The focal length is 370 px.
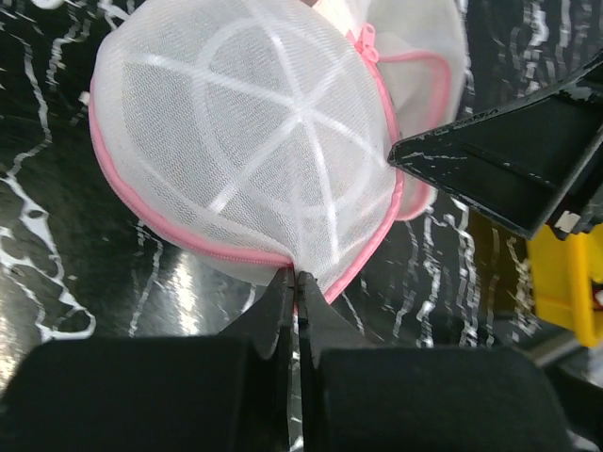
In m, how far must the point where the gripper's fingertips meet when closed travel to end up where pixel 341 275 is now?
0.029

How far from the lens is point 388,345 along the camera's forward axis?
0.321 meters

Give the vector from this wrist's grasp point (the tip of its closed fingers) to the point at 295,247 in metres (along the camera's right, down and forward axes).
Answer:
(-0.001, -0.012, 0.001)

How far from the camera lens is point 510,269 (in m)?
0.405

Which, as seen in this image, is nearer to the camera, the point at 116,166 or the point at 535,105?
the point at 116,166

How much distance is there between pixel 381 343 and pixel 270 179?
222mm

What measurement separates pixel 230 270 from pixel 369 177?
8.3 centimetres

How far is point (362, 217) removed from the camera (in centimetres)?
17.9

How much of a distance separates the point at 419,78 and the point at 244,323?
0.229 metres

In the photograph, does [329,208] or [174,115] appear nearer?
[174,115]

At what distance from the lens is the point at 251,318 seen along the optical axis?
9.2cm

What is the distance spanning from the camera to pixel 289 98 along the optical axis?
156 millimetres

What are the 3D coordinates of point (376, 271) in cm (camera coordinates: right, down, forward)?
(6.1, 3.5, 30.6)

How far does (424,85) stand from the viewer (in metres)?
0.255

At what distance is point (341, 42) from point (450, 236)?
8.95 inches

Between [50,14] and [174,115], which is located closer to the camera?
[174,115]

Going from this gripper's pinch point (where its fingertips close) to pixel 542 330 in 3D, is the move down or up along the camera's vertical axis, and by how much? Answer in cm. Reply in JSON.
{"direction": "down", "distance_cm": 10.8}

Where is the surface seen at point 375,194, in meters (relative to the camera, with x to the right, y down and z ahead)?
(0.037, -0.018, 0.186)

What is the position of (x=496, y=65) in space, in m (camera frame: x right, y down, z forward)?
(0.190, -0.162, 0.358)

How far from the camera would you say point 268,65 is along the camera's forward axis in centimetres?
15.4

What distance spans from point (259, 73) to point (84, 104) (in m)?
0.106

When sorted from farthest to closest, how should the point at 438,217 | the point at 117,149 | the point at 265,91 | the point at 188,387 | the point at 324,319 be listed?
1. the point at 438,217
2. the point at 265,91
3. the point at 117,149
4. the point at 324,319
5. the point at 188,387

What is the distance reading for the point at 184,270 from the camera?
227 mm

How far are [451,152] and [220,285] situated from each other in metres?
0.159

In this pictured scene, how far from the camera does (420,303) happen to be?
1.107 ft

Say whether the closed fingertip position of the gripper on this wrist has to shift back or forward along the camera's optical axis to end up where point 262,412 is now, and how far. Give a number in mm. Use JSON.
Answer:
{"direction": "back", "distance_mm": 93}

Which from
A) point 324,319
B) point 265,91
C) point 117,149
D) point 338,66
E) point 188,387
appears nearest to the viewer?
point 188,387
